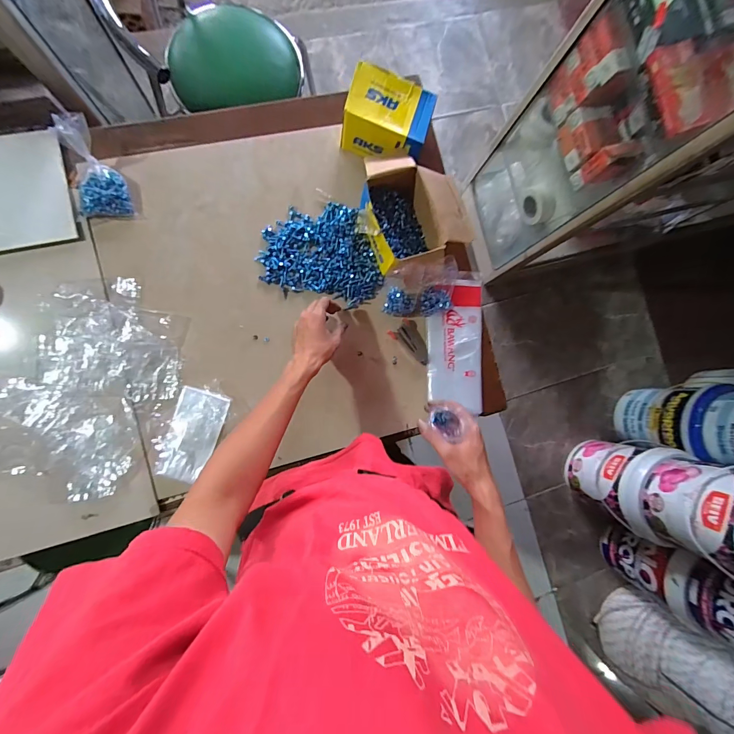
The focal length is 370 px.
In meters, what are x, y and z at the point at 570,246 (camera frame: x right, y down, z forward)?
(0.768, -0.455, 1.395)

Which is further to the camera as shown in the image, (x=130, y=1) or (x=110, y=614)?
(x=130, y=1)

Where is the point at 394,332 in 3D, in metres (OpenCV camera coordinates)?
(0.052, -0.065, 0.702)

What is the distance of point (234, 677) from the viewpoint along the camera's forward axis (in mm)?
187

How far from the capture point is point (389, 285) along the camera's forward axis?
2.267ft

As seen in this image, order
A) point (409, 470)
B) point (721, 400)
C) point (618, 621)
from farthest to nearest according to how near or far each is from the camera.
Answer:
point (618, 621) → point (721, 400) → point (409, 470)

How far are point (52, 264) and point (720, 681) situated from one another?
2.11 m

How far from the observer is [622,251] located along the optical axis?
1.49 meters

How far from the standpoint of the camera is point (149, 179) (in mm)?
639

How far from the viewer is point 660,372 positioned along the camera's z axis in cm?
161.9

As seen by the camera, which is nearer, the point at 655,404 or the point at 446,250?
the point at 446,250

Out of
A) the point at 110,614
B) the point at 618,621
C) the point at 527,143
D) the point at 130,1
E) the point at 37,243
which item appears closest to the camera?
the point at 110,614

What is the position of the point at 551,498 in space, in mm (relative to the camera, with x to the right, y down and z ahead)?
(778, 553, 1557)

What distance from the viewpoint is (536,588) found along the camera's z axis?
1504mm

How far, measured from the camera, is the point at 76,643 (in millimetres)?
202

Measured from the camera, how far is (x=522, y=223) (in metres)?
1.21

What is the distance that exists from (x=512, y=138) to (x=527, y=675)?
1294mm

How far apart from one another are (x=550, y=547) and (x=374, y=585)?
160.5cm

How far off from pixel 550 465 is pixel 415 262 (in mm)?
1307

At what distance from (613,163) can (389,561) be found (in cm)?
94.9

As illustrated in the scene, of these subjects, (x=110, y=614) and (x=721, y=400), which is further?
(x=721, y=400)

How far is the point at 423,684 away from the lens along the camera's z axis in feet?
0.67

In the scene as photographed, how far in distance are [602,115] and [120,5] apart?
1.65m
